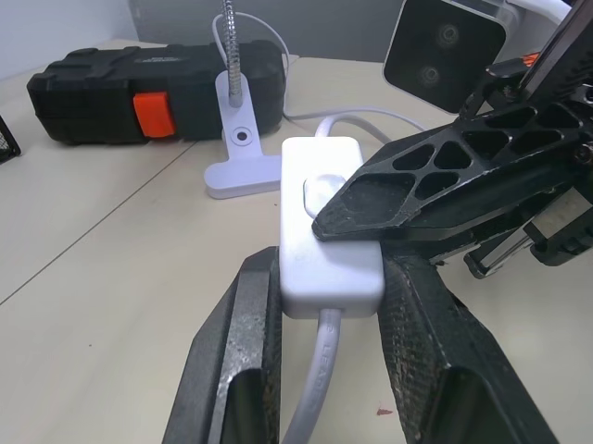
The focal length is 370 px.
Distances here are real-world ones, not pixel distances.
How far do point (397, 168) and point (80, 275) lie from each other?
22.1 cm

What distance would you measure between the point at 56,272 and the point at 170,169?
0.425 ft

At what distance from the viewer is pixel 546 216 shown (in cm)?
10.8

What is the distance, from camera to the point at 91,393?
0.173 meters

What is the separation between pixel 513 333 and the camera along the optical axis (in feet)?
0.615

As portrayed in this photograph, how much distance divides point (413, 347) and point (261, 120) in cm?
31.7

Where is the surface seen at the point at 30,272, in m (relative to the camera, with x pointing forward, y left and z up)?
(0.237, 0.175, -0.032)

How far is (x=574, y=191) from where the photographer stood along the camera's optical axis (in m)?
0.097

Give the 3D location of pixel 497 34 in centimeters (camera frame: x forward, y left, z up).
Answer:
(12.8, -7.1, 6.7)

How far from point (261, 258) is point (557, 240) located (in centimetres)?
8.7

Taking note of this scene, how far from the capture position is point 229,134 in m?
0.298

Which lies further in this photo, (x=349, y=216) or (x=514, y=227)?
(x=514, y=227)

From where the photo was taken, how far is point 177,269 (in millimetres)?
234

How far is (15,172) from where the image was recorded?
333 mm

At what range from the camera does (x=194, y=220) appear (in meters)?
0.272

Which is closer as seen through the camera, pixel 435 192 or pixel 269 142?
pixel 435 192

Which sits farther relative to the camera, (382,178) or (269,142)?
(269,142)

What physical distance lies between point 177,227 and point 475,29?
21.7 cm

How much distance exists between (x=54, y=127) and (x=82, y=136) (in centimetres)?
2.5

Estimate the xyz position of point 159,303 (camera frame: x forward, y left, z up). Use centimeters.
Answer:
(21.3, 8.0, -4.7)

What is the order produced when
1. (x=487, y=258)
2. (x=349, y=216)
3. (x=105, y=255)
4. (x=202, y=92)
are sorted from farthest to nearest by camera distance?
(x=202, y=92) → (x=105, y=255) → (x=487, y=258) → (x=349, y=216)

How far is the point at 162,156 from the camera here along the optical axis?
0.345 meters

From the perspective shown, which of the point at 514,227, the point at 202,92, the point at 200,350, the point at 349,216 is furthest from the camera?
the point at 202,92
